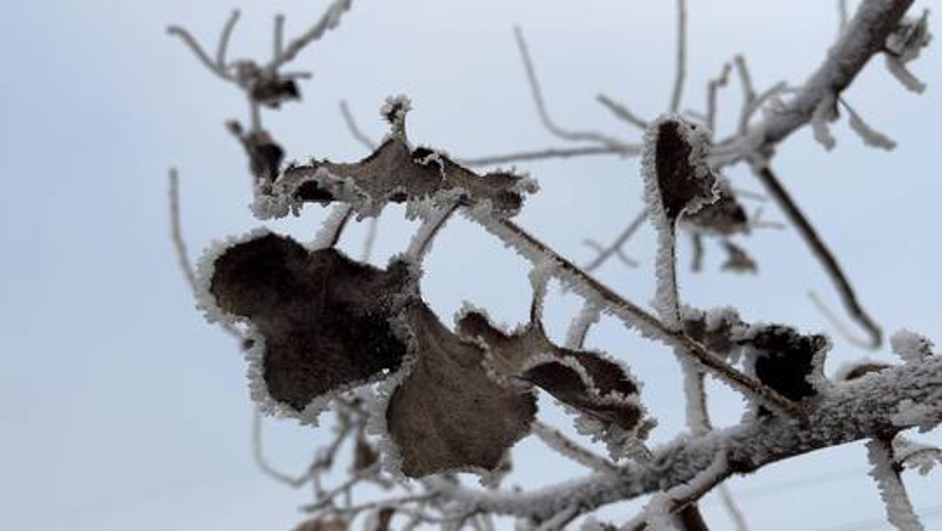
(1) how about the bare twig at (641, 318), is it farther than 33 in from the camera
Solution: no
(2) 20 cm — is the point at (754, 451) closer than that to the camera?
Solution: no
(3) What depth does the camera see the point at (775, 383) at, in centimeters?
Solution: about 38.7 cm
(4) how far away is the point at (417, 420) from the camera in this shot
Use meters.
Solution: about 0.352 m
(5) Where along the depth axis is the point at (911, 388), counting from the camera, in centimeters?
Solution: about 36.8 cm
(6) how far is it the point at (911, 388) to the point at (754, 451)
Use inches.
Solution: about 1.8 in
